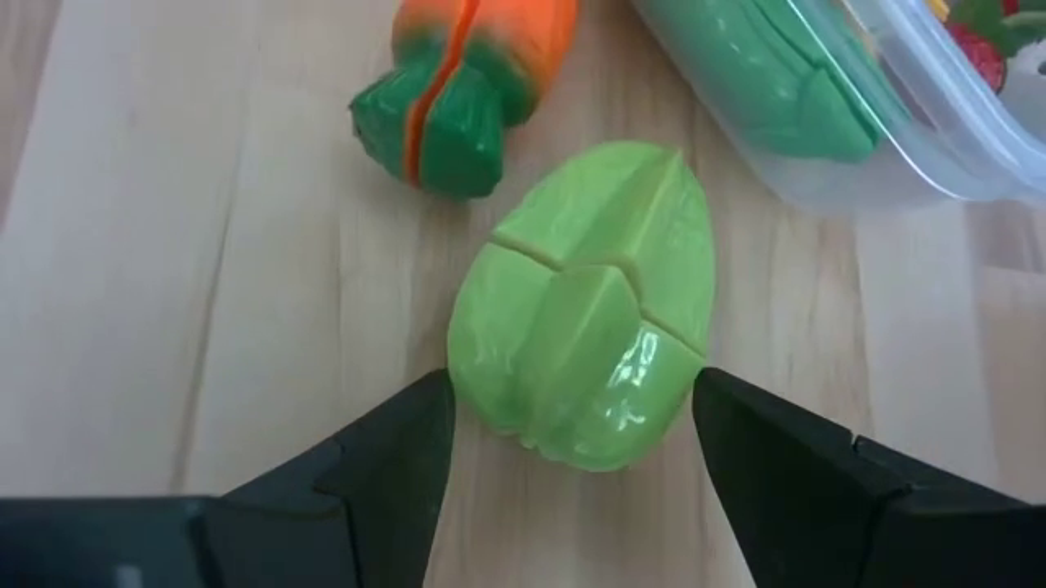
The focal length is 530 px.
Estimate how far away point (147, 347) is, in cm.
11.5
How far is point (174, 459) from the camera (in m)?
0.112
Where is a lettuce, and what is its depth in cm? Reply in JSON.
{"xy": [587, 311], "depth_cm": 9.7}
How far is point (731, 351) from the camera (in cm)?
14.7
